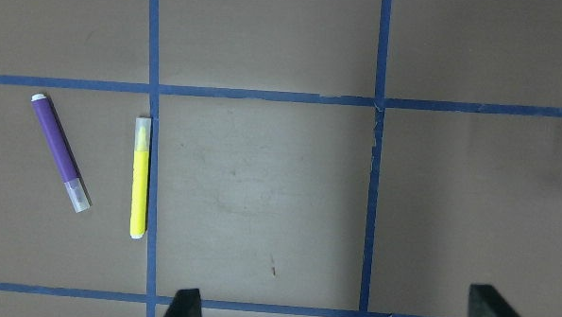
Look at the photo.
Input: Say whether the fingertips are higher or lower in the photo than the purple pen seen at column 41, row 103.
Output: lower
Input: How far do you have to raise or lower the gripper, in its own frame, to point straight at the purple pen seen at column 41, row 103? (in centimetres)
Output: up: 6.0 cm
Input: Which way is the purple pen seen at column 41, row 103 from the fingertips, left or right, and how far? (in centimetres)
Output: left: 28.9 cm
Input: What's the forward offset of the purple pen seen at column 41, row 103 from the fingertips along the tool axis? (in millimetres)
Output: approx. 313 mm
